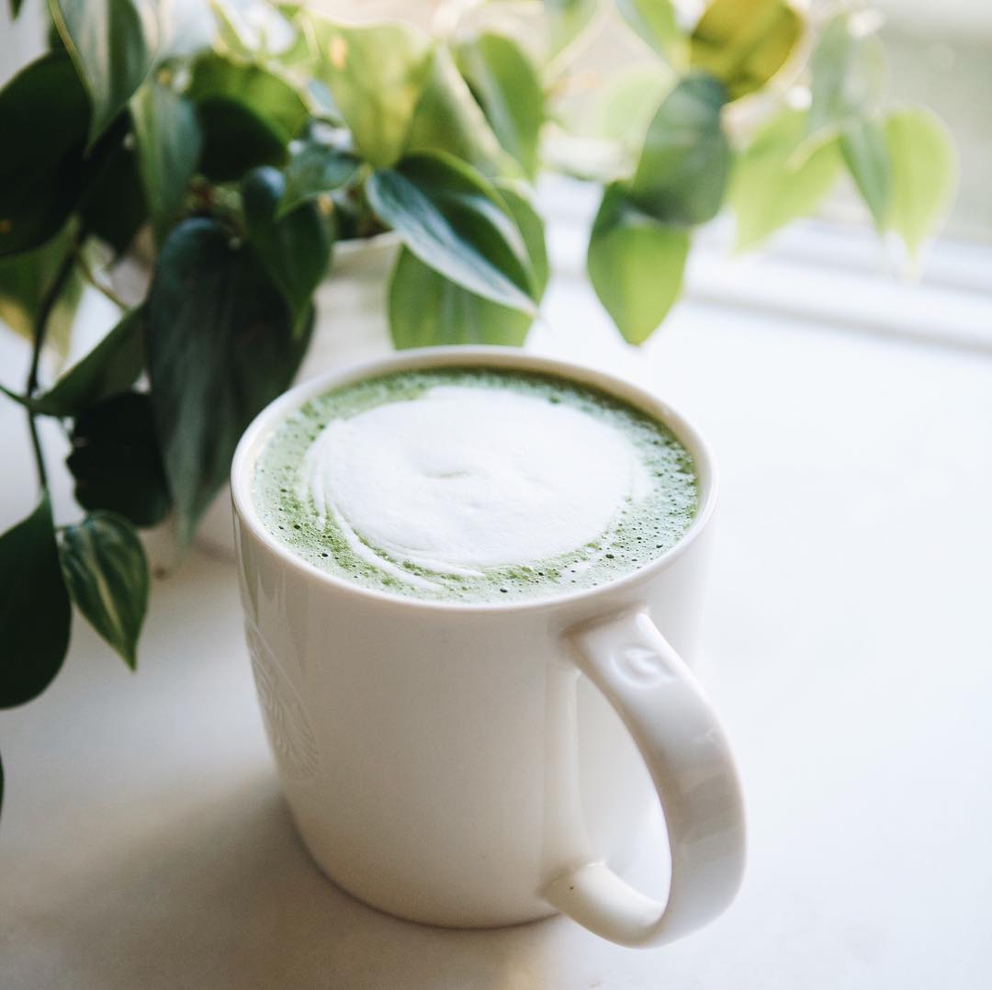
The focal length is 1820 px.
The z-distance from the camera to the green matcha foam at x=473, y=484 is 356 mm.
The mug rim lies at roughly 400 mm from the camera.
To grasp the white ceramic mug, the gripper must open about 104 mm.
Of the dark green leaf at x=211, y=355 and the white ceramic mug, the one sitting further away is the dark green leaf.
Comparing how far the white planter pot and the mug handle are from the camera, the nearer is the mug handle.
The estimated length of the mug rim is 98 mm.
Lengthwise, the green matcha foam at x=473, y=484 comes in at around 87 mm.
